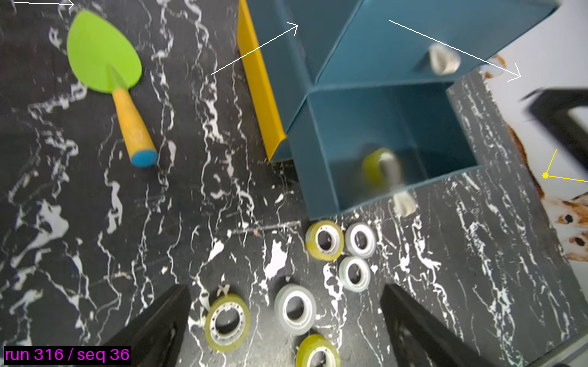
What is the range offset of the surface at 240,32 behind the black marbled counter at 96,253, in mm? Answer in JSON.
{"result_mm": 85}
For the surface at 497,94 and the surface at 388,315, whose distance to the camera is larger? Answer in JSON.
{"result": "surface at 497,94"}
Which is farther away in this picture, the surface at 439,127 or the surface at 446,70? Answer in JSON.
{"result": "surface at 439,127"}
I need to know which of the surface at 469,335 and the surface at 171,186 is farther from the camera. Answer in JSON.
{"result": "surface at 469,335"}
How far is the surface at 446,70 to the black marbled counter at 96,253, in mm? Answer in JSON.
{"result_mm": 348}
